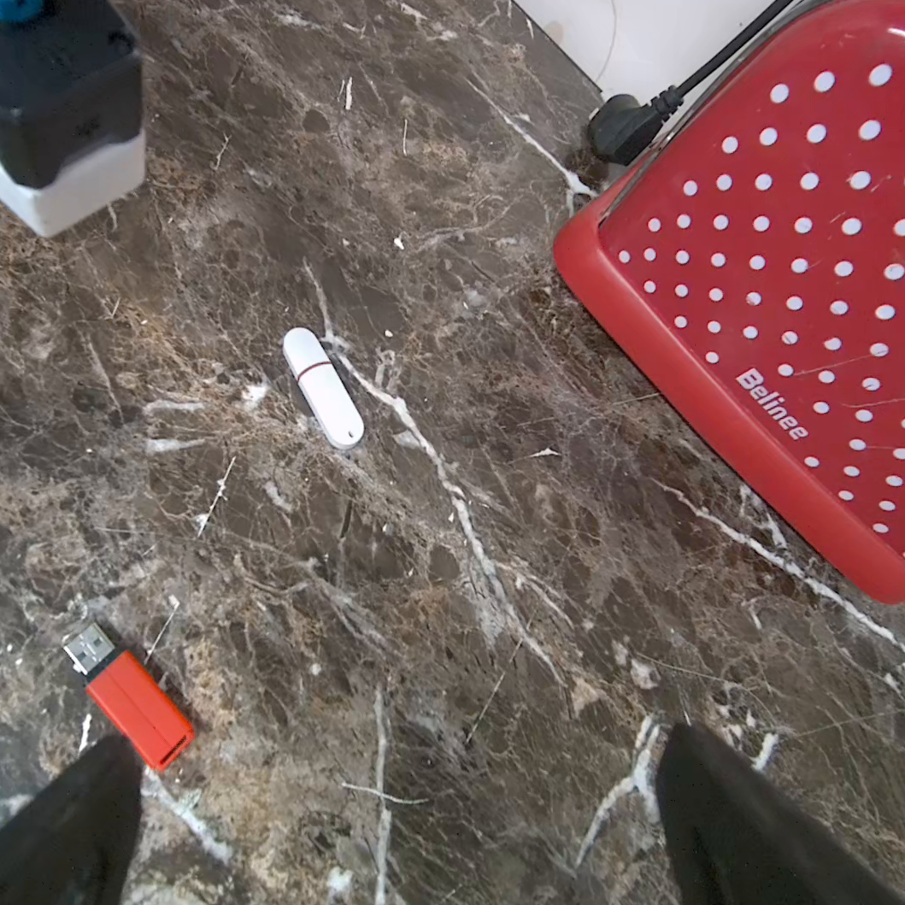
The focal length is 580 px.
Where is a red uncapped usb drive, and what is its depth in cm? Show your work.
Position in the image: (136, 704)
Opposite edges: (77, 634), (179, 754)
Size in pixels = √((179 − 77)² + (754 − 634)²) = 157 px
Actual size ≈ 5.4 cm
Distance from the camera = focal length × actual size ÷ size in pixels = 580 × 5.4 ÷ 157 = 19.9 cm
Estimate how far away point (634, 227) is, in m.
0.298
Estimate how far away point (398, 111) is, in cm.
36.2
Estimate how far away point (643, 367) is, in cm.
32.8
